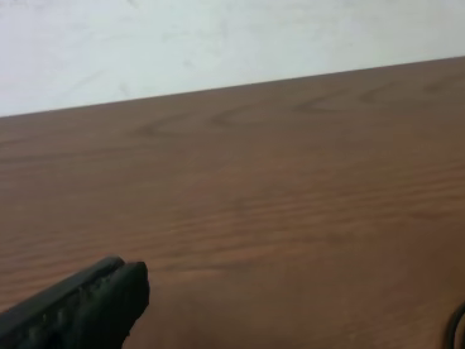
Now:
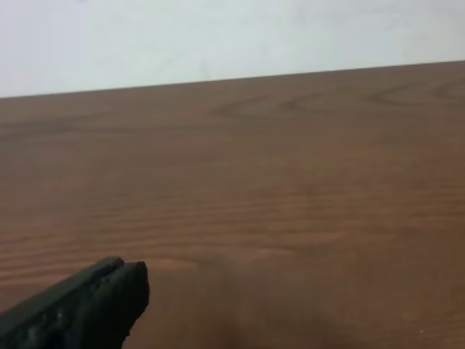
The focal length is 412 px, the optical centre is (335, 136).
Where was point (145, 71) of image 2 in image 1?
[58, 93]
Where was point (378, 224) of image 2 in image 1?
[308, 233]
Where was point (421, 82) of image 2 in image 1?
[348, 89]
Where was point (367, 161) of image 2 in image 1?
[296, 171]
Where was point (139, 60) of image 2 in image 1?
[50, 81]
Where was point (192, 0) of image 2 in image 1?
[105, 16]
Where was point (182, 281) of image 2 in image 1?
hidden
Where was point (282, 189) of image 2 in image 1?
[209, 206]
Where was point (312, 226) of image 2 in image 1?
[241, 242]
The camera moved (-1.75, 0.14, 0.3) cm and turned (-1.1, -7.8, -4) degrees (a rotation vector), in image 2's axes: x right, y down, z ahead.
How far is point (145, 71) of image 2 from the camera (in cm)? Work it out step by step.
Match in image 1: (58, 93)
Lens distortion: small
Without the rotation = (58, 93) rotated by (1.1, 7.8, 4) degrees = (136, 73)
Parallax in x = 136 - 145 = -9 px, too small to triangulate
Estimated depth ≈ 57.7 cm
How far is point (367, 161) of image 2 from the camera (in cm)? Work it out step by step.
Match in image 1: (296, 171)
Lens distortion: small
Without the rotation = (296, 171) rotated by (1.1, 7.8, 4) degrees = (350, 162)
Parallax in x = 350 - 367 = -17 px
Pixels from centre = 350 - 335 = 15 px
Depth = (focal length · move right - pixels from centre · move ahead) / parallax = (412 · (-1.75) - 15 · 0.3) / (-17) = (-721 - 4.5) / (-17) = -725.5 / (-17) = 42.7 cm
